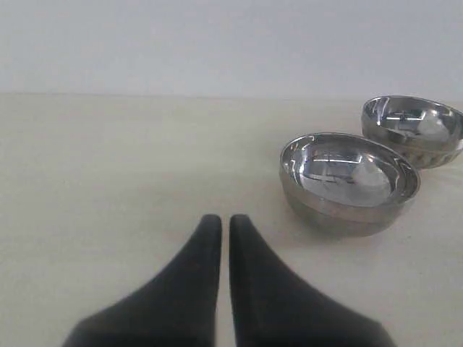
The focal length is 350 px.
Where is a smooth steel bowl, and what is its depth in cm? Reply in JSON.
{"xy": [349, 182], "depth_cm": 39.2}
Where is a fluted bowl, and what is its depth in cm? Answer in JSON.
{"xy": [413, 128], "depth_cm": 50.0}
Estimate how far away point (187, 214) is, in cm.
40.5
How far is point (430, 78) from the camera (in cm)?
67.0
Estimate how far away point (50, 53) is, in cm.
64.2
